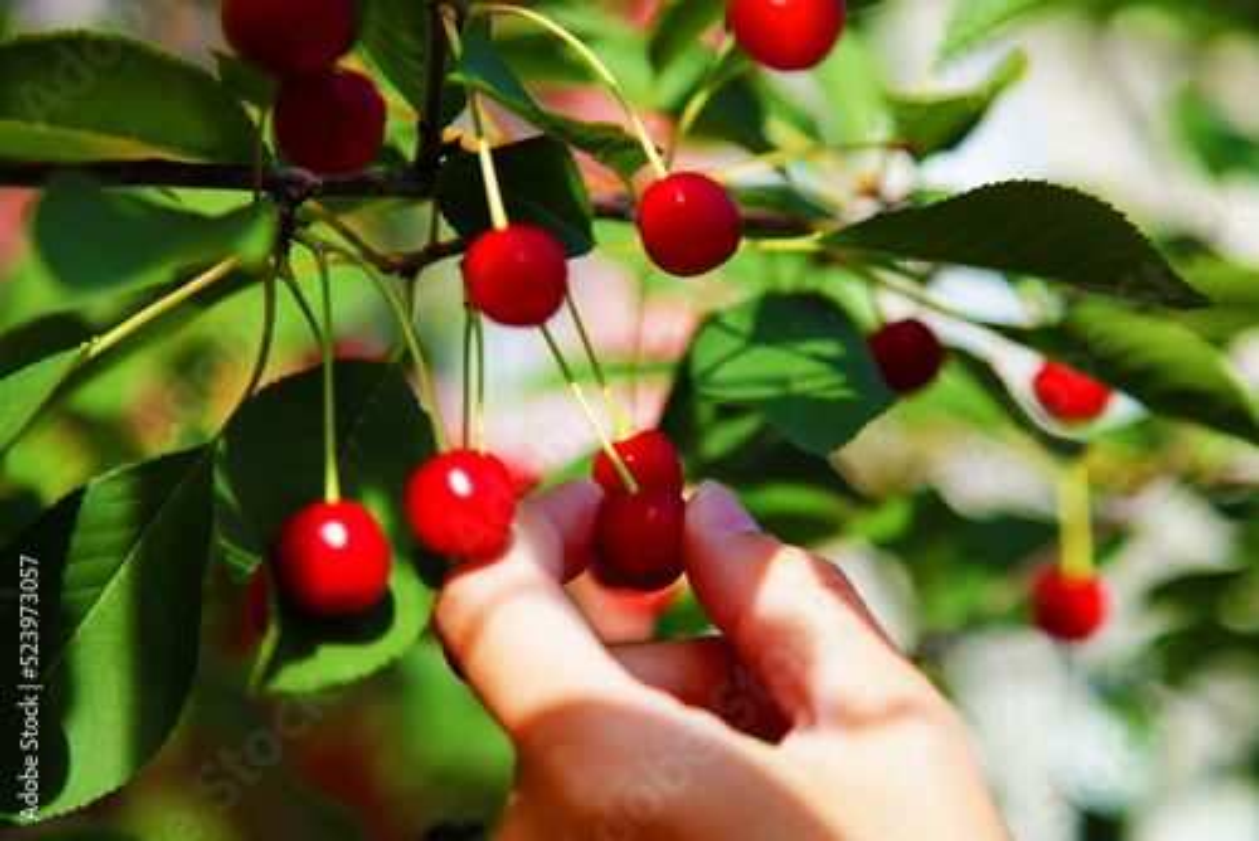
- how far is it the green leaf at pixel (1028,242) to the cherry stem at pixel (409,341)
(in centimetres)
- 11.8 cm.
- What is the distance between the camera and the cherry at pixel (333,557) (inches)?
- 13.5 in.
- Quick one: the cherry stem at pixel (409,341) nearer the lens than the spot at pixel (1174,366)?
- Yes.
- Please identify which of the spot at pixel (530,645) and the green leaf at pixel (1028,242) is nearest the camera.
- The spot at pixel (530,645).
